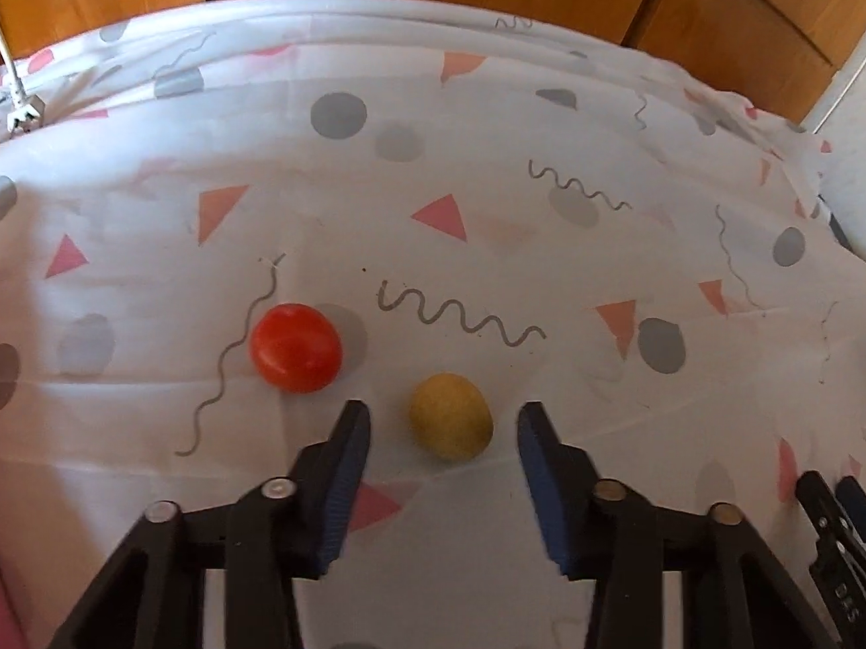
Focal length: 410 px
**Question:** right or left: where does the red tomato at x=296, y=347 have to go to get to the small yellow fruit at x=450, y=417?
**Answer:** right

**Question:** Would the small yellow fruit at x=450, y=417 turn out too wide for fingers spreading to 0.05 m? Answer yes or no.
**Answer:** No.

